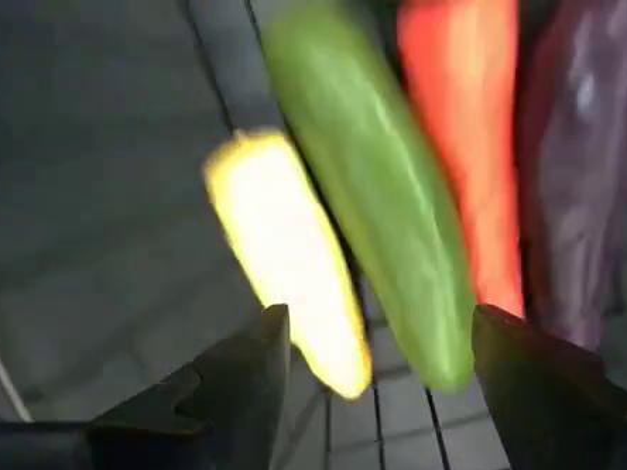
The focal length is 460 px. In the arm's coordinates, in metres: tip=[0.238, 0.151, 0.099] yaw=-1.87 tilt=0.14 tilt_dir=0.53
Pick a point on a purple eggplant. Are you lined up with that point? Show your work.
Purple eggplant: at (593, 155)
Going straight down, the gripper lands at: (396, 256)
Gap right in the picture ≈ 0.069 m
Gap up in the picture ≈ 0.036 m
Picture right, in the arm's axes = (cos(yaw), sin(yaw)) = (cos(-1.87), sin(-1.87)) = (-0.295, -0.956)
Picture up, in the arm's axes = (-sin(yaw), cos(yaw)) = (0.956, -0.295)
Move = gap right · picture right + gap up · picture up = 0.069 · (-0.295, -0.956) + 0.036 · (0.956, -0.295) = (0.014, -0.077) m
Goal = tip + move = (0.238, 0.151) + (0.014, -0.077) = (0.252, 0.074) m
Distance to move = √(0.014² + (-0.077)²) = 0.078 m
Lined up (within 0.02 m)? 0.078 ≥ 0.02, so no
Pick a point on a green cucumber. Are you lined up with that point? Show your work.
Green cucumber: at (373, 225)
Going straight down, the gripper lands at: (396, 256)
Gap right in the picture ≈ -0.009 m
Gap up in the picture ≈ 0.011 m
Picture right, in the arm's axes = (cos(yaw), sin(yaw)) = (cos(-1.87), sin(-1.87)) = (-0.295, -0.956)
Picture up, in the arm's axes = (-sin(yaw), cos(yaw)) = (0.956, -0.295)
Move = gap right · picture right + gap up · picture up = -0.009 · (-0.295, -0.956) + 0.011 · (0.956, -0.295) = (0.013, 0.005) m
Goal = tip + move = (0.238, 0.151) + (0.013, 0.005) = (0.251, 0.156) m
Distance to move = √(0.013² + 0.005²) = 0.014 m
Lined up (within 0.02 m)? 0.014 < 0.02, so yes
